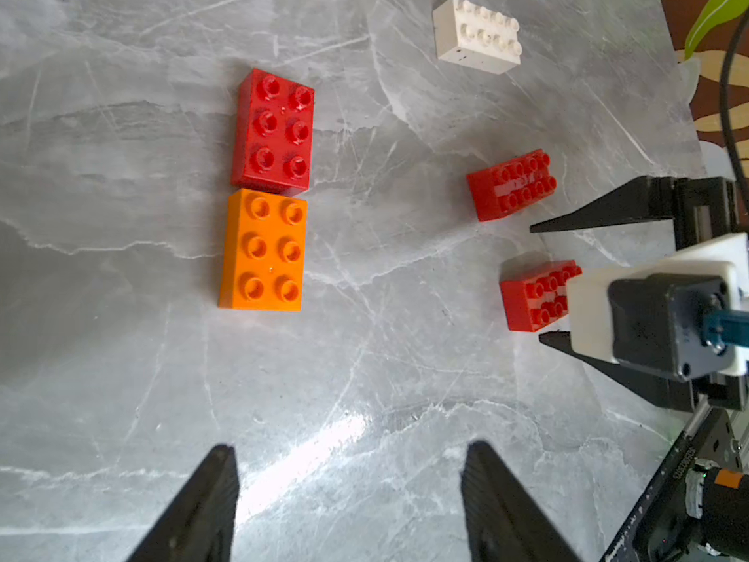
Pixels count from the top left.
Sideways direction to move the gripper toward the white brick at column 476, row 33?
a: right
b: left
a
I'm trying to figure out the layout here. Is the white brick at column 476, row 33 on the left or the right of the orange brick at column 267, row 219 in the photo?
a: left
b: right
b
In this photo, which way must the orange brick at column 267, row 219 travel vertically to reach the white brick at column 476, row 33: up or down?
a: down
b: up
b
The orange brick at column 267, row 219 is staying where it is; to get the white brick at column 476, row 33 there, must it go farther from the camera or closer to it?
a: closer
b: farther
a
